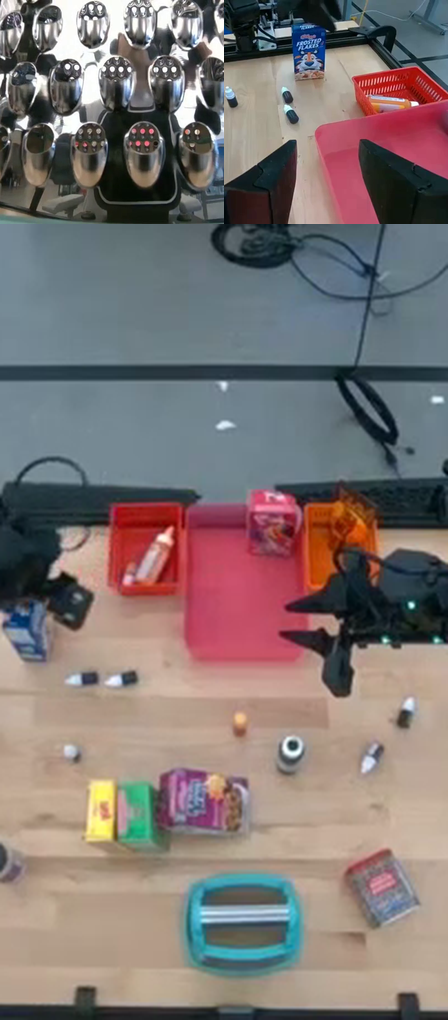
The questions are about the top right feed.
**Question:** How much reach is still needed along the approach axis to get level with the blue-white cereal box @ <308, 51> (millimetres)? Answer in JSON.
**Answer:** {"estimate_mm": 368}

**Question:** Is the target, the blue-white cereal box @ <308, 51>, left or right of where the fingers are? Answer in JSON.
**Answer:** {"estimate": "left"}

